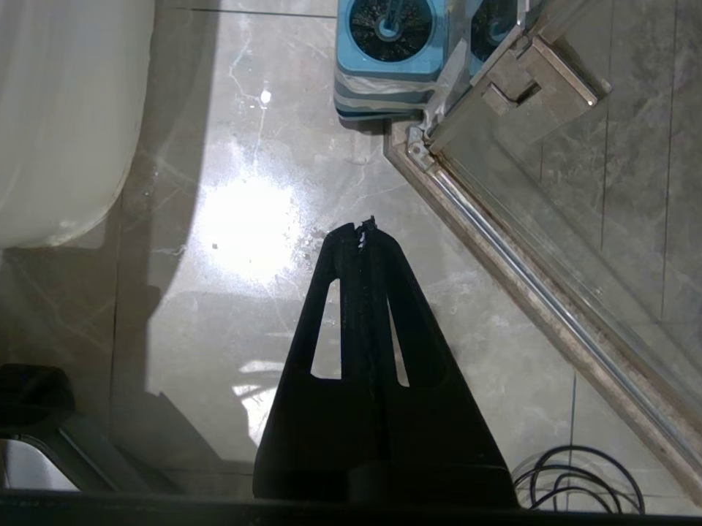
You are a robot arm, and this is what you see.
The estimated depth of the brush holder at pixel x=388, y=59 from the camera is 42.6 cm.
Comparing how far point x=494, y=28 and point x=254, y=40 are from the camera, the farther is point x=254, y=40.
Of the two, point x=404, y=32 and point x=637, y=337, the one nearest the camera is point x=404, y=32.
